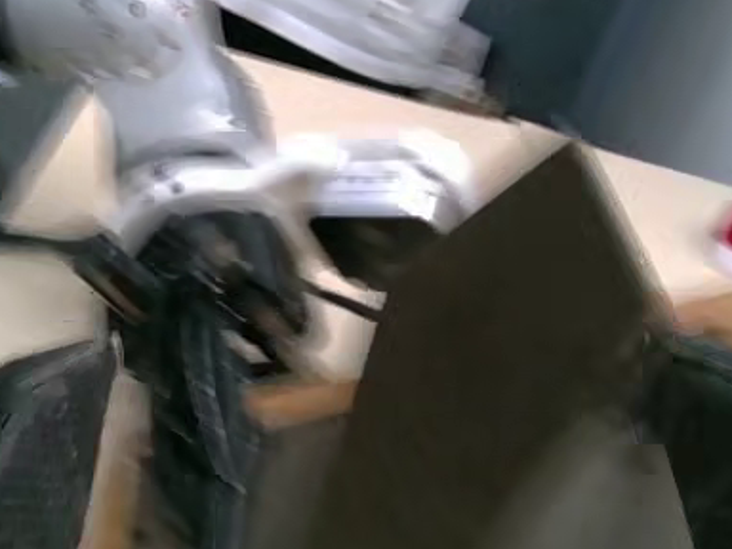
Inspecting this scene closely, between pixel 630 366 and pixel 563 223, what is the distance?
0.021 m

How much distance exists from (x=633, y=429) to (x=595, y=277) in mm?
20

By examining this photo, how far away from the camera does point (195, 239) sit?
0.236m

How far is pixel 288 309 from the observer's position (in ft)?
0.772

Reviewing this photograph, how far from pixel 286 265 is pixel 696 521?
16.8cm

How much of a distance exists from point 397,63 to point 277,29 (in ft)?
0.484

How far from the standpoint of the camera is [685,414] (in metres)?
0.090

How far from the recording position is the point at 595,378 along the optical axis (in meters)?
0.099

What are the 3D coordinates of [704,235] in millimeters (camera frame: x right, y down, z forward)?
(303, -35, 688)

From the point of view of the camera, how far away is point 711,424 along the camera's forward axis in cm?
8.5

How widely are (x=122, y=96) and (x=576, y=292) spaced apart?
0.211m

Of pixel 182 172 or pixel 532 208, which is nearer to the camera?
pixel 532 208

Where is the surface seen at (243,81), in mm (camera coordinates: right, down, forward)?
(-46, -72, 281)

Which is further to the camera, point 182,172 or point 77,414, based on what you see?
point 182,172

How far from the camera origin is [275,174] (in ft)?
0.853

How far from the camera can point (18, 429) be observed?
2.71 inches

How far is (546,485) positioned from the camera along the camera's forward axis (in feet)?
0.356

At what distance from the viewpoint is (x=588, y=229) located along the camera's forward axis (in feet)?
0.329

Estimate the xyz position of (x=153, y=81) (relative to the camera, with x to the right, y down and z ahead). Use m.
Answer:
(-0.075, -0.068, 0.263)

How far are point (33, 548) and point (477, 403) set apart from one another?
2.66 inches
